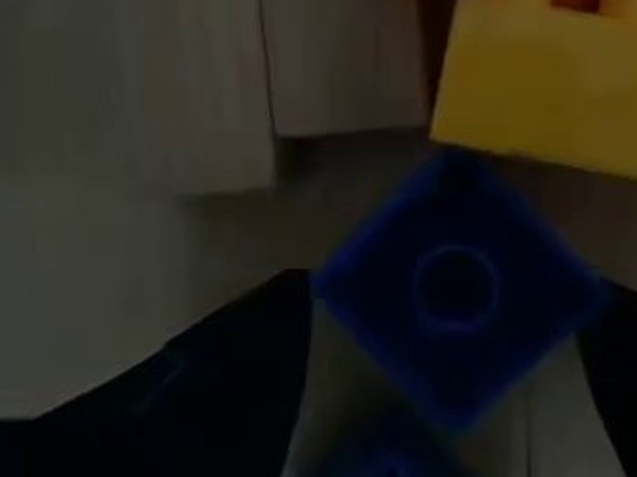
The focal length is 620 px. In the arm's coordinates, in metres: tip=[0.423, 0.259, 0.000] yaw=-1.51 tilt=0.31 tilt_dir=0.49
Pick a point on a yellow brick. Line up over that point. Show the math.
Yellow brick: pixel (579, 89)
Going straight down, the gripper lands at: (452, 293)
Error right in the image ≈ 0.016 m
Error up in the image ≈ 0.033 m
Image right, in the arm's axes = (cos(yaw), sin(yaw)) = (cos(-1.51), sin(-1.51)) = (0.061, -0.998)
Image up, in the arm's axes = (-sin(yaw), cos(yaw)) = (0.998, 0.061)
Move = error right × image right + error up × image up = 0.016 × (0.061, -0.998) + 0.033 × (0.998, 0.061) = (0.034, -0.014) m
New position = tip + move = (0.423, 0.259) + (0.034, -0.014) = (0.457, 0.245) m
Distance to move = √(0.034² + (-0.014)²) = 0.037 m
Lined up to begin with (within 0.02 m)? 0.037 ≥ 0.02, so no
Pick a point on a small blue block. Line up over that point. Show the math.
Small blue block: pixel (455, 288)
Going straight down, the gripper lands at: (452, 293)
Error right in the image ≈ 0.001 m
Error up in the image ≈ 0.006 m
Image right, in the arm's axes = (cos(yaw), sin(yaw)) = (cos(-1.51), sin(-1.51)) = (0.061, -0.998)
Image up, in the arm's axes = (-sin(yaw), cos(yaw)) = (0.998, 0.061)
Move = error right × image right + error up × image up = 0.001 × (0.061, -0.998) + 0.006 × (0.998, 0.061) = (0.006, -0.001) m
New position = tip + move = (0.423, 0.259) + (0.006, -0.001) = (0.429, 0.258) m
Distance to move = √(0.006² + (-0.001)²) = 0.006 m
Lined up to begin with (within 0.02 m)? 0.006 < 0.02, so yes
